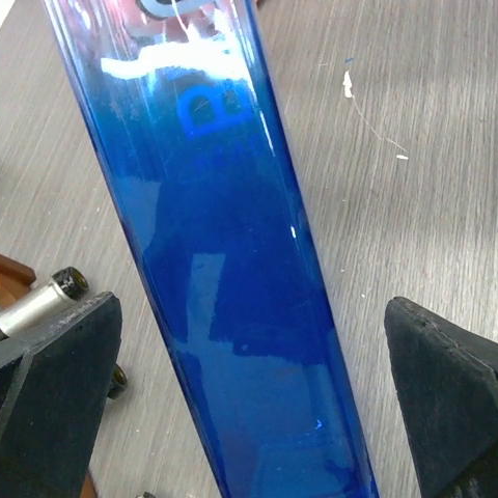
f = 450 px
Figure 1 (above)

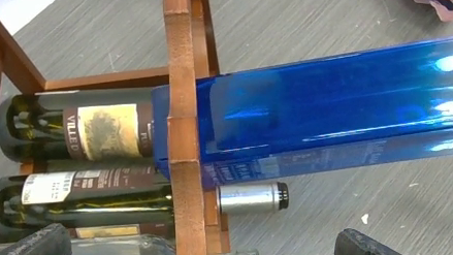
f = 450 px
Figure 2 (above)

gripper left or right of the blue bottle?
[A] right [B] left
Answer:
B
